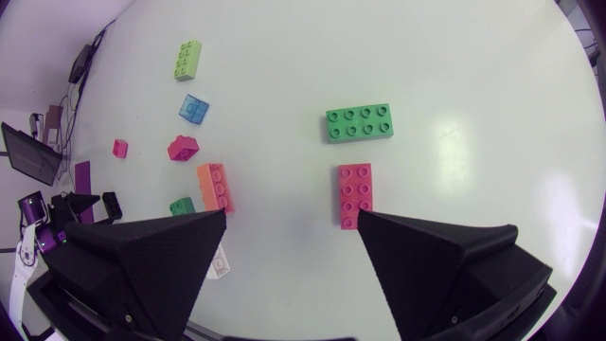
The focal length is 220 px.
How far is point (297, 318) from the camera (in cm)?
22.3
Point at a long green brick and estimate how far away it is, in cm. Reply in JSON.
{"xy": [360, 123], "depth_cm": 19.7}
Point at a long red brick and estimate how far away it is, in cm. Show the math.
Location: (355, 193)
Endpoints: (353, 164), (356, 229)
Span in pixels = √((356 - 353)² + (229 - 164)²) = 65 px
Real span ≈ 6.2 cm
Distance = focal length · real span / span in pixels = 220 · 6.2 / 65 = 21.0 cm
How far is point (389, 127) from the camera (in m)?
0.185
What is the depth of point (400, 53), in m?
0.202
